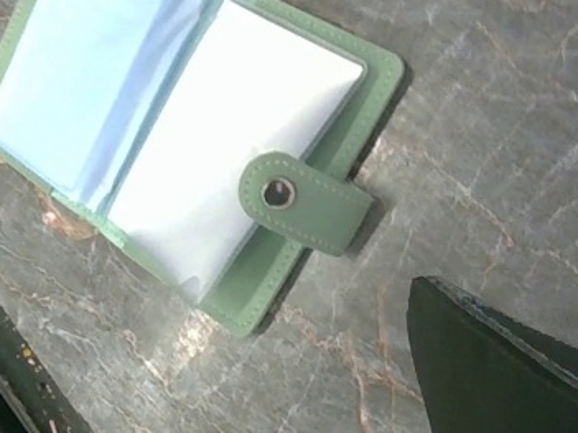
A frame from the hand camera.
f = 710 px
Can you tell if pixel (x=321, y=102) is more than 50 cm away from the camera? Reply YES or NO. NO
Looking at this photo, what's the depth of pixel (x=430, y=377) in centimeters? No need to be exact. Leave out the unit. 14
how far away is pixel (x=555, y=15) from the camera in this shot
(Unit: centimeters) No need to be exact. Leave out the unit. 22
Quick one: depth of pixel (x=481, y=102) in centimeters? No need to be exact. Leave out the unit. 22
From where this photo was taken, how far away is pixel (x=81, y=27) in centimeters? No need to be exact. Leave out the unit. 26
